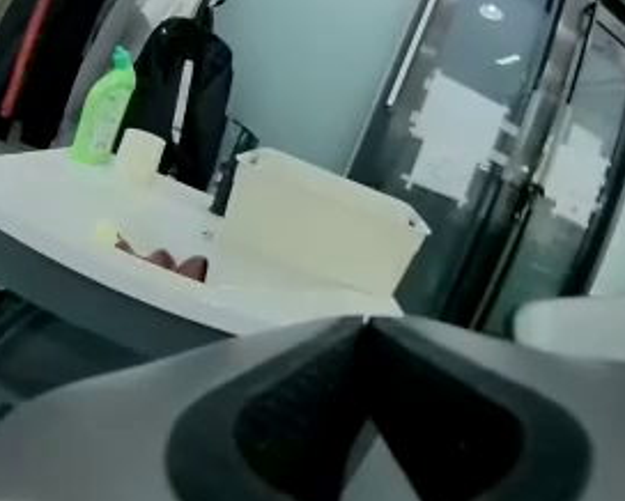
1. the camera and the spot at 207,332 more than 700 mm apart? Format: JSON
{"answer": false}
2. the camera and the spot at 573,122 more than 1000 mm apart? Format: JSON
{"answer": true}
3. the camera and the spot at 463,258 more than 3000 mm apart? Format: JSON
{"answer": false}
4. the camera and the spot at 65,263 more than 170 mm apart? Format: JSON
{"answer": true}
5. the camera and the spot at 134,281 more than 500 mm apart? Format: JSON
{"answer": false}
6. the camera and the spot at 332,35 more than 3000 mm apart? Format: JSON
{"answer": false}
